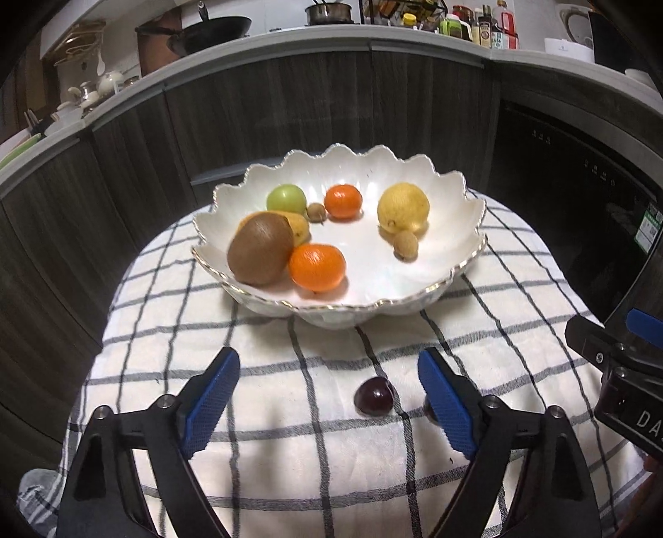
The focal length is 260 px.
The actual distance between the scalloped bowl at [431, 174] and the checked cloth at [265, 464] is close to 333 mm.
The checked cloth at [265, 464] and the kiwi at [260, 247] differ in depth, and the closer of them is the checked cloth.
From where the picture was taken, the visible cherry at [375, 396] is about 141 mm away.
The scalloped bowl at [431, 174] sits 275 mm from the camera.
